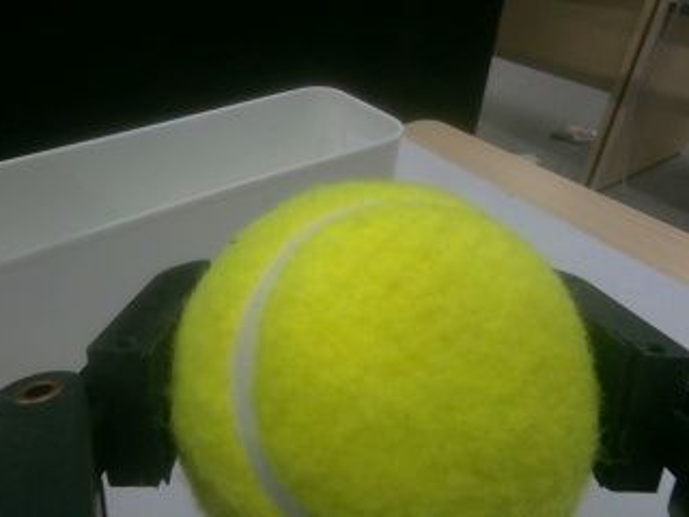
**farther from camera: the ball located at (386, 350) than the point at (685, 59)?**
Nope

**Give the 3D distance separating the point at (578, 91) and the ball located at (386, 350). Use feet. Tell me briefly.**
Somewhere around 9.0 ft.

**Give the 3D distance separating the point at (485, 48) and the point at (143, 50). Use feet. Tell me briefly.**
Approximately 2.8 ft.

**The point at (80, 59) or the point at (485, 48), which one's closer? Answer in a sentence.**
Pretty sure it's the point at (80, 59).

